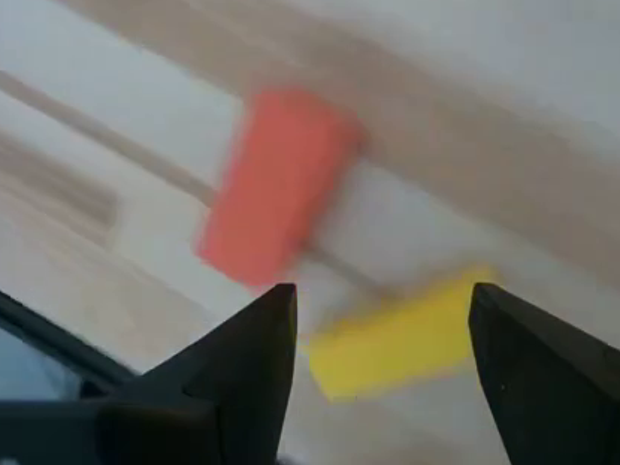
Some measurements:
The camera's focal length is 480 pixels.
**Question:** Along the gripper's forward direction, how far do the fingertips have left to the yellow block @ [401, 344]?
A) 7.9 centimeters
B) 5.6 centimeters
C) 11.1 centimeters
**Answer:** B

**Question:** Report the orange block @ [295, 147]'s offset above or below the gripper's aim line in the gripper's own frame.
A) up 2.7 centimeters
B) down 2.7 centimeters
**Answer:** A

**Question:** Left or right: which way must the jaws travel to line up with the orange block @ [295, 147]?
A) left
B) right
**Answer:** A

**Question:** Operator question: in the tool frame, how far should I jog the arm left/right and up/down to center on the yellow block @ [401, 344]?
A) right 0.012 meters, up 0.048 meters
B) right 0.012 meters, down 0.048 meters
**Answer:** B

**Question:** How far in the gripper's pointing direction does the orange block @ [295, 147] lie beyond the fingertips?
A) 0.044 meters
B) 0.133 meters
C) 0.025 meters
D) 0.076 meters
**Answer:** A

